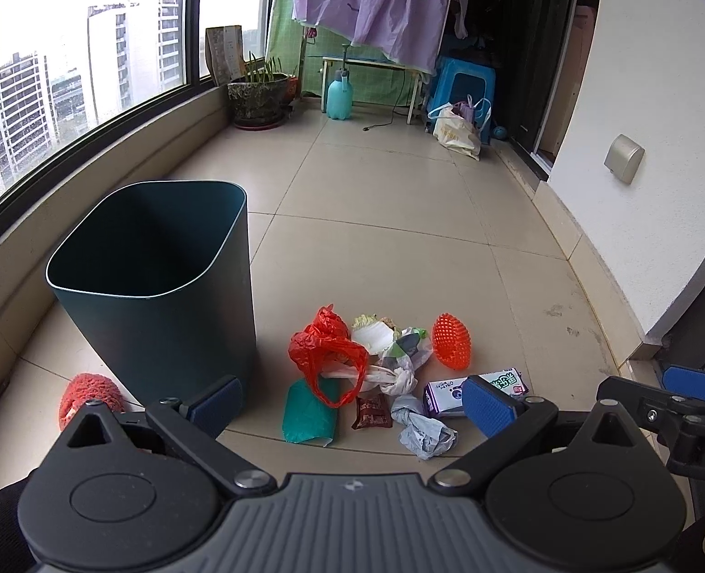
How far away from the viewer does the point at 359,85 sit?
5.578 ft

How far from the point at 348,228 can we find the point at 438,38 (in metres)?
1.19

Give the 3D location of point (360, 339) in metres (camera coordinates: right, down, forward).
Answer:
(0.014, 0.093, 0.585)

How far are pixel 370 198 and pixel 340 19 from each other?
1040mm

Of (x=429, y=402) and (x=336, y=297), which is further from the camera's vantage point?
(x=336, y=297)

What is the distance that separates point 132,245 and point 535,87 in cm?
175.7

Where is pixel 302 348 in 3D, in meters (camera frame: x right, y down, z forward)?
(-0.076, 0.094, 0.507)

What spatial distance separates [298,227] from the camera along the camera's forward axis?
0.82 meters

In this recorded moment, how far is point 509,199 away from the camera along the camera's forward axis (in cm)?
112.2

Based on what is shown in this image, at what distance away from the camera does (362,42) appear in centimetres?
127.9

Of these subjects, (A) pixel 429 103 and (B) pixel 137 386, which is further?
(A) pixel 429 103

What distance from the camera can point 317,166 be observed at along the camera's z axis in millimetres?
1099

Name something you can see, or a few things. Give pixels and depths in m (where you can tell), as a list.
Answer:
- red plastic bag (329, 353): 0.515 m
- tiled floor (402, 212): 0.931 m
- dark green bin (165, 285)

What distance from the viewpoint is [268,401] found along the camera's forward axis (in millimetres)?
489

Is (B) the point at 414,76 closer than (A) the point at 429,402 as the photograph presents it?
No

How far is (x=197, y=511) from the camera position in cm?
4.5

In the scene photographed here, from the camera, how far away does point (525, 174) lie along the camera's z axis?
1.24 meters

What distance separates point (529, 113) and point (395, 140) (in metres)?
0.73
